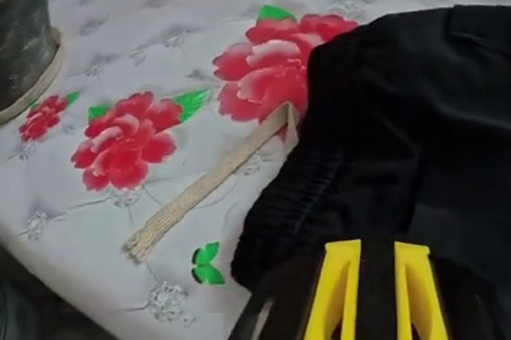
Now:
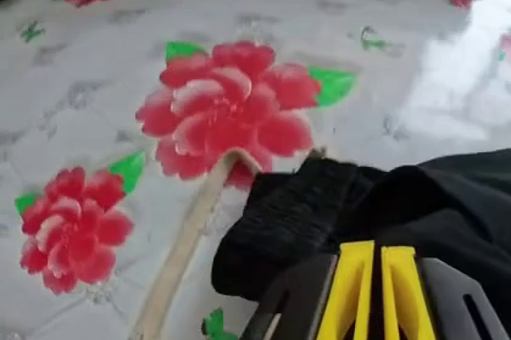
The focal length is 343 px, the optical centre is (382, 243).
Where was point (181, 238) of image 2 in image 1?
[210, 170]
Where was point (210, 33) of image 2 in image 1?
[305, 4]
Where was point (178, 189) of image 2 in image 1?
[226, 128]
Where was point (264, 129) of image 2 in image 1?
hidden
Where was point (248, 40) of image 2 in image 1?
[337, 14]
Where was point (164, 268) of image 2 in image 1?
[184, 192]
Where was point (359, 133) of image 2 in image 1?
hidden
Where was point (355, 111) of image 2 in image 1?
hidden
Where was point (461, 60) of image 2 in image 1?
out of view
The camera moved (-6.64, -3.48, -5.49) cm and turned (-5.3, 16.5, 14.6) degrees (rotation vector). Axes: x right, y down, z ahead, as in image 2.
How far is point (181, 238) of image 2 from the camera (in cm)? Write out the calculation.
Same point in image 1: (210, 170)
Lens distortion: too large to triangulate
Depth by eye: about 28.3 cm
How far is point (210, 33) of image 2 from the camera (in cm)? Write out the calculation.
Same point in image 1: (305, 4)
Lens distortion: too large to triangulate
Depth by eye: about 35.8 cm
